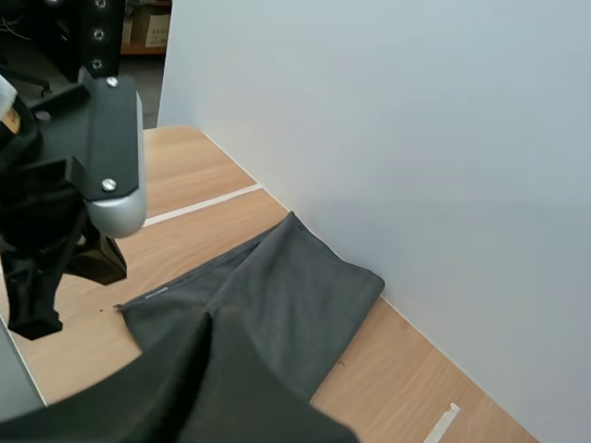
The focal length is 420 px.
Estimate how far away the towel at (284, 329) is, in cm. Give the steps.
Real size: about 21.3 cm
Endpoints: (197, 267), (334, 365)
Size in the image = sqrt((334 - 197)^2 + (365 - 267)^2) = 168 px
Distance from the camera = focal length * real size / size in the image = 420 * 21.3 / 168 = 53.2 cm
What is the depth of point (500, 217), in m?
0.482
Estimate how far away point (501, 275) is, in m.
0.500
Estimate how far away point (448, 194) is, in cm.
51.8
